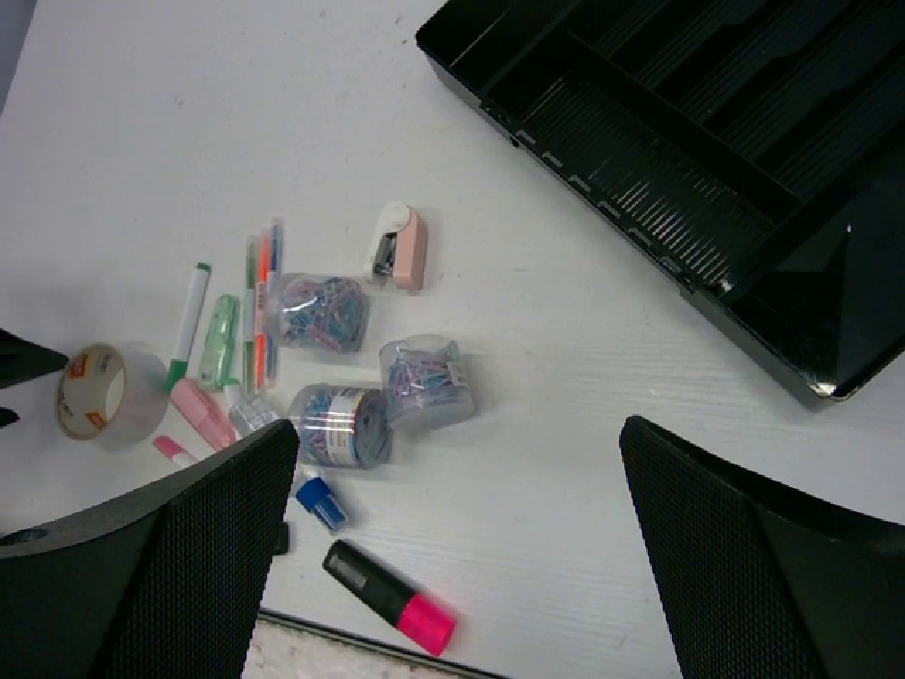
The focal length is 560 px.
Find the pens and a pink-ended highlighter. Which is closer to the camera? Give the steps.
Pens: at (188, 326), depth ~ 50.2 cm
Pink-ended highlighter: at (389, 599), depth ~ 37.0 cm
Depths: 37.0 < 50.2
Answer: pink-ended highlighter
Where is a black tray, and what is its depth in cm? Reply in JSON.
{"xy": [608, 170], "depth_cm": 39.6}
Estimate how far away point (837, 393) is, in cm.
30.4
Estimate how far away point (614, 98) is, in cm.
40.3
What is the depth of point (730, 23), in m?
0.385
